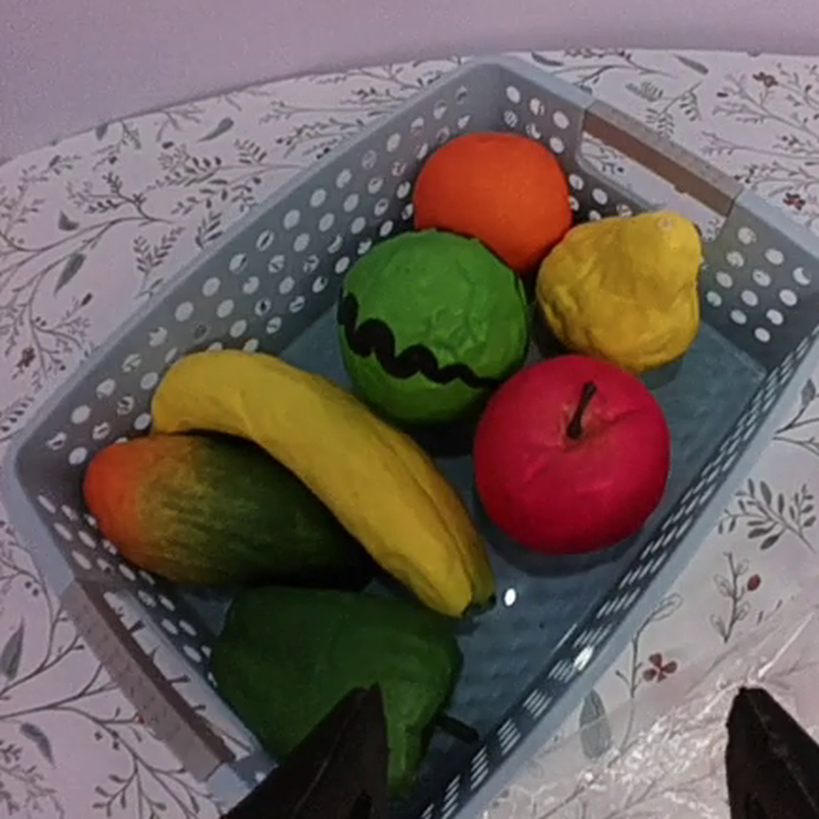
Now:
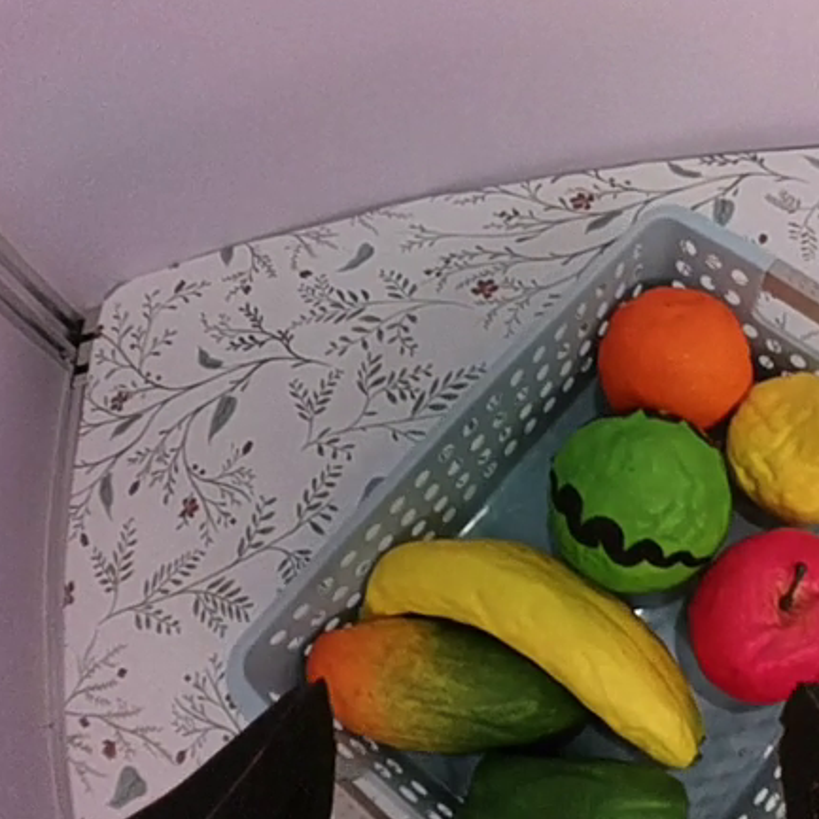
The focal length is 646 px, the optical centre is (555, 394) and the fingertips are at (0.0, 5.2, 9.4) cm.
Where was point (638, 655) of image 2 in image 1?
[406, 477]
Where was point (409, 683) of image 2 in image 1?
[169, 490]
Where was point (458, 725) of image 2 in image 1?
[213, 541]
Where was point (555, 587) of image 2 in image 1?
[318, 390]
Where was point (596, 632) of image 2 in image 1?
[358, 443]
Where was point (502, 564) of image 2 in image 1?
[271, 365]
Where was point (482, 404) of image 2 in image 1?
[278, 217]
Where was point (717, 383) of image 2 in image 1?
[526, 214]
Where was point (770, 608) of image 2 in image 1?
[553, 430]
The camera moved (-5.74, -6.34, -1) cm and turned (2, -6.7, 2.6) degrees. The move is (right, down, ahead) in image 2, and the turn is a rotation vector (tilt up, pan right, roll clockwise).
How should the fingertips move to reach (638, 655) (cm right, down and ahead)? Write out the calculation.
In image 1: (406, 477)
Lens distortion: too large to triangulate
Depth by eye ≈ 23.7 cm
Right of the camera ≈ 3.2 cm
Down from the camera ≈ 10.2 cm
From the fingertips = (right, down, depth) - fingertips = (3.2, 10.2, 23.7) - (0.0, 5.2, 9.4) = (3.2, 5.0, 14.3) cm
Would closing now pinch that exact spot? no
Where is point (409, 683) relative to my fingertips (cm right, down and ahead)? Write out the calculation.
In image 1: (169, 490)
Lens distortion: too large to triangulate
Depth by eye ≈ 22.9 cm
Right of the camera ≈ -5.7 cm
Down from the camera ≈ 11.2 cm
From the fingertips = (right, down, depth) - fingertips = (-5.7, 11.2, 22.9) - (0.0, 5.2, 9.4) = (-5.7, 6.0, 13.5) cm
Would closing now pinch that exact spot? no
